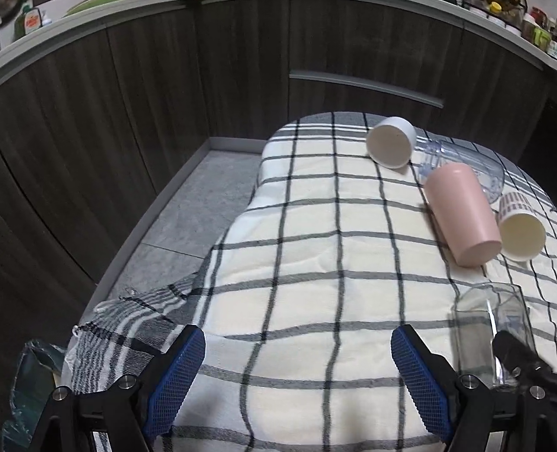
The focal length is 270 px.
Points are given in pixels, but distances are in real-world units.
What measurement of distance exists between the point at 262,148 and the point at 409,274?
1.089 m

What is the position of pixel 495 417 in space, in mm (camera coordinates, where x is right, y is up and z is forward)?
(64, -55, 42)

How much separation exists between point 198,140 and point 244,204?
0.418 metres

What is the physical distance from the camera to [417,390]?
0.231 feet

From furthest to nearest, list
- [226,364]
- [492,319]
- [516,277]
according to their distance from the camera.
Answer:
1. [516,277]
2. [492,319]
3. [226,364]

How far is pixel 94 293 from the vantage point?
0.674 metres

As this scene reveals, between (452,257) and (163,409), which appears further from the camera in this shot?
(452,257)

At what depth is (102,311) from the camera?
0.536 ft

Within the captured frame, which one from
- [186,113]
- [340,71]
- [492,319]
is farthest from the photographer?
[186,113]

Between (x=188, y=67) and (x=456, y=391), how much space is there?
1.183 m

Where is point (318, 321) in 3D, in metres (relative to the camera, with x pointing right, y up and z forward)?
(0.034, -0.080, 0.211)

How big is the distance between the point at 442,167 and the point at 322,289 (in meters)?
0.203

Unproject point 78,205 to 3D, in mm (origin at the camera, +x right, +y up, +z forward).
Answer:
(-552, 73, 580)

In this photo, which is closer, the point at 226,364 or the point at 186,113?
the point at 226,364

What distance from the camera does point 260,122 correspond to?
1127mm

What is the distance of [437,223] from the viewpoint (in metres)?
0.292

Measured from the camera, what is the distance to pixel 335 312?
217 millimetres

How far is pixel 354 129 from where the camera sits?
1.464 ft

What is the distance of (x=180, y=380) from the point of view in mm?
79

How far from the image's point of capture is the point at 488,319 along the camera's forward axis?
0.196 meters

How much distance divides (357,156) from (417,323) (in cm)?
26.4

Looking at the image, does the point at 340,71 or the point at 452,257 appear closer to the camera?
the point at 452,257

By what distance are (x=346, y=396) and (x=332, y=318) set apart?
6.8cm
